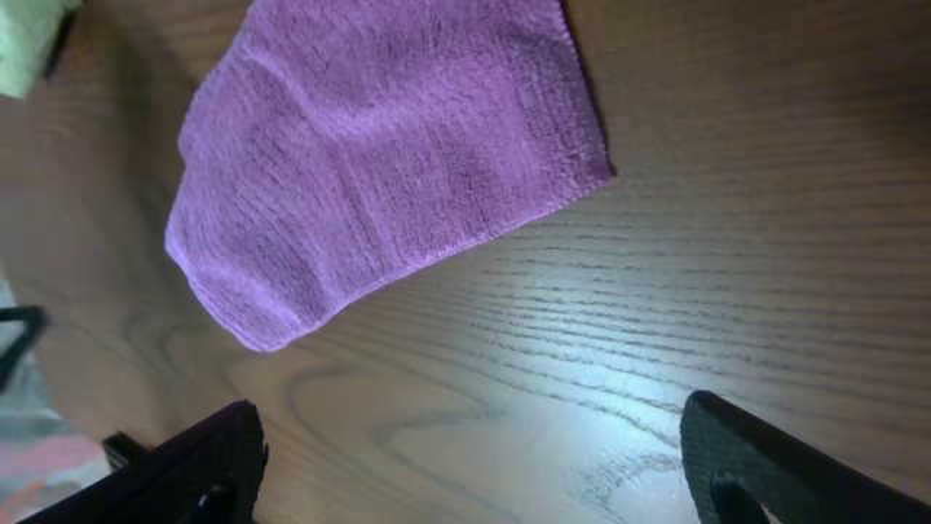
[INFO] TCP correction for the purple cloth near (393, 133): left 1.3 inches, up 1.3 inches
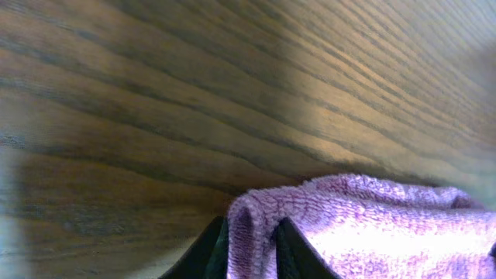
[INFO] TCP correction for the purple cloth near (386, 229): right 2.9 inches, down 1.2 inches
